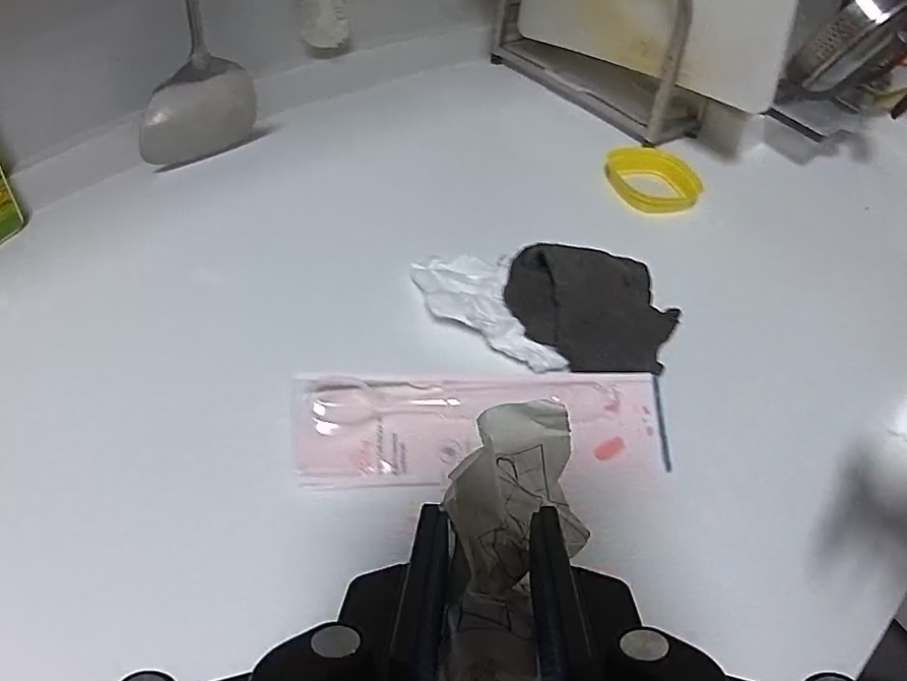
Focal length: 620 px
**Please work out how wide the dark grey cloth is. Report lengths in centimetres. Round it.**
The span of the dark grey cloth from edge to edge is 10 cm.

**What is the distance between the camera and the white tissue @ (x=463, y=291)? Report lengths in centimetres. Round it.**
The white tissue @ (x=463, y=291) lies at roughly 36 cm from the camera.

